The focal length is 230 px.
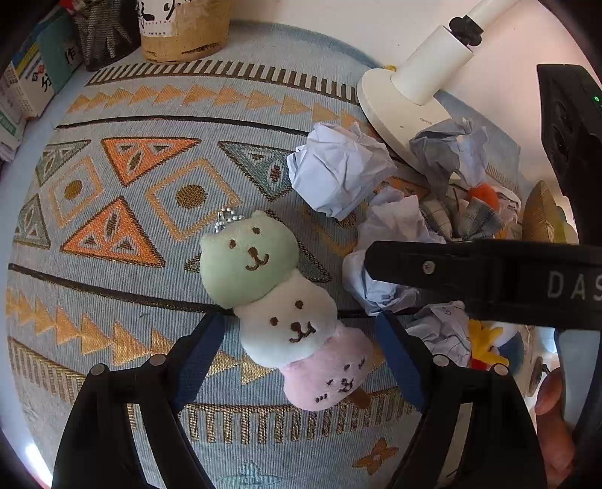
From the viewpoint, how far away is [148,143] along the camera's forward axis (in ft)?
0.413

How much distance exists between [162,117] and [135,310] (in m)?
0.139

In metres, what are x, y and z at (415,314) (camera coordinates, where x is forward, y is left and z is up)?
(0.150, -0.086, -0.046)

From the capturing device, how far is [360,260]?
0.427 ft

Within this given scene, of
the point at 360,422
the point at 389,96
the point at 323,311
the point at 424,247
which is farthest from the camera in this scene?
the point at 389,96

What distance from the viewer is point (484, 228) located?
140 mm

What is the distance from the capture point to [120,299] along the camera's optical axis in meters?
0.103

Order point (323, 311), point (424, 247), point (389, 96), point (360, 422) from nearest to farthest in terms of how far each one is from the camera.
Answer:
point (424, 247), point (323, 311), point (360, 422), point (389, 96)

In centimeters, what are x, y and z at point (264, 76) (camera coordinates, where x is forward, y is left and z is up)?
(16.6, 3.1, 15.9)

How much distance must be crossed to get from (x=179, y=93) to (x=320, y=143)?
5.40 inches

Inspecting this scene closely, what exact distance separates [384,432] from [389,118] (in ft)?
0.874

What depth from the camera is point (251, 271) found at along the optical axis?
0.100 metres

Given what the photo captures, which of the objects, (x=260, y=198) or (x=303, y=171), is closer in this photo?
(x=303, y=171)

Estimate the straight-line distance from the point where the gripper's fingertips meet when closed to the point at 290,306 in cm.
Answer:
3.2

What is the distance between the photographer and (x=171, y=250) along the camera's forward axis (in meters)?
0.119

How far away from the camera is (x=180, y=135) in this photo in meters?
0.134

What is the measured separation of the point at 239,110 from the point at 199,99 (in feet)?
0.121

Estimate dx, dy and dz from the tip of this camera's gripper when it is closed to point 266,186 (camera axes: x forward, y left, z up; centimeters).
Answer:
(1.3, 2.1, 7.6)

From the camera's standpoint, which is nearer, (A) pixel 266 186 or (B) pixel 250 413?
(B) pixel 250 413

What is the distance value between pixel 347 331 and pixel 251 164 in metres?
0.118

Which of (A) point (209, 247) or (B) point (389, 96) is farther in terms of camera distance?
(B) point (389, 96)

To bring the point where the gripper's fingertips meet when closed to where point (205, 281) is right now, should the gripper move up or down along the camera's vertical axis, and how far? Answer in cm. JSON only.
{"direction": "up", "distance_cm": 2.1}

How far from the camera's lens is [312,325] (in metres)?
0.101

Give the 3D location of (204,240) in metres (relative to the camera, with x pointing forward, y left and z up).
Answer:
(0.106, 0.045, 0.005)

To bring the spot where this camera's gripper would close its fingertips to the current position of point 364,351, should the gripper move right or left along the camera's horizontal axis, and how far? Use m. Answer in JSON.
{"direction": "right", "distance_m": 0.035}

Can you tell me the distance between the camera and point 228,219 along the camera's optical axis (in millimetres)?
132

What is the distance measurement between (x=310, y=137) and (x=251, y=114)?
0.075m
